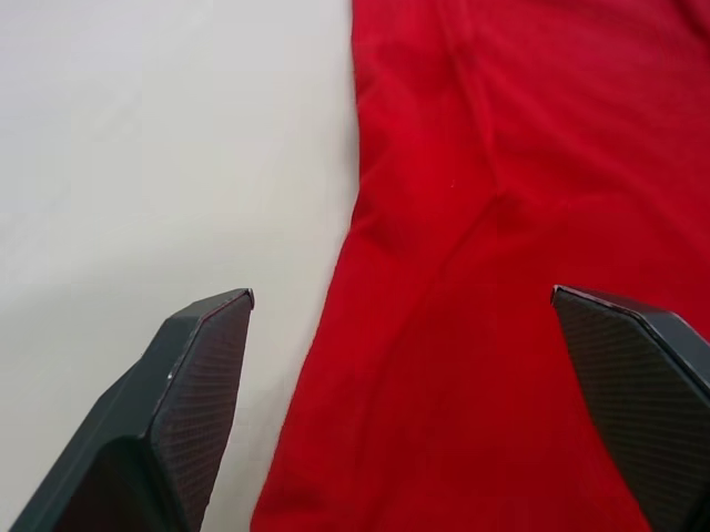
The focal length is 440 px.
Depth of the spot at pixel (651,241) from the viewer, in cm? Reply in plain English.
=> From the lens, the spot at pixel (651,241) is about 16.7 cm away.
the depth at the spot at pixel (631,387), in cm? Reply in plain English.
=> The range from the camera to the spot at pixel (631,387) is 7.1 cm.
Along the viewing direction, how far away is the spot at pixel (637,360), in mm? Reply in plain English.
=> The spot at pixel (637,360) appears at a camera distance of 70 mm.
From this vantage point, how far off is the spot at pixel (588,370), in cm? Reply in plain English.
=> The spot at pixel (588,370) is at a depth of 8.2 cm.
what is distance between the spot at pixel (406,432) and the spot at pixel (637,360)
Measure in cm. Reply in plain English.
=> A string stretched from the spot at pixel (406,432) to the spot at pixel (637,360) would measure 6.6 cm.
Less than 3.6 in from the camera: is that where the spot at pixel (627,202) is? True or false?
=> False.
